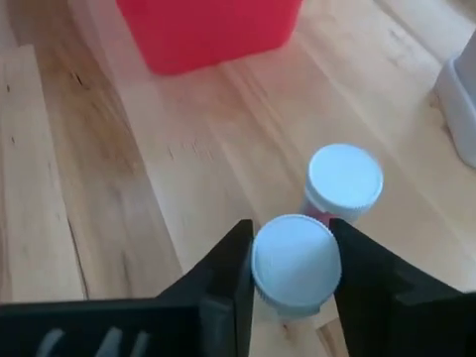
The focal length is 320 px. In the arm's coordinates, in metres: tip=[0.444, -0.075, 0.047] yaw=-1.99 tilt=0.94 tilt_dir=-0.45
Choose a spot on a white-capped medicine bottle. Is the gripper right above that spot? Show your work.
White-capped medicine bottle: pixel (297, 267)
Going straight down, the gripper lands at: (296, 234)
Offset right in the picture ≈ -0.002 m
Offset up in the picture ≈ -0.016 m
Picture right, in the arm's axes = (cos(yaw), sin(yaw)) = (cos(-1.99), sin(-1.99)) = (-0.407, -0.913)
Picture up, in the arm's axes = (-sin(yaw), cos(yaw)) = (0.913, -0.407)
Move = offset right · picture right + offset up · picture up = -0.002 · (-0.407, -0.913) + (-0.016) · (0.913, -0.407) = (-0.014, 0.008) m
Goal = tip + move = (0.444, -0.075) + (-0.014, 0.008) = (0.430, -0.067) m
Distance to move = √((-0.014)² + 0.008²) = 0.016 m
Lined up (within 0.02 m)? 0.016 < 0.02, so yes
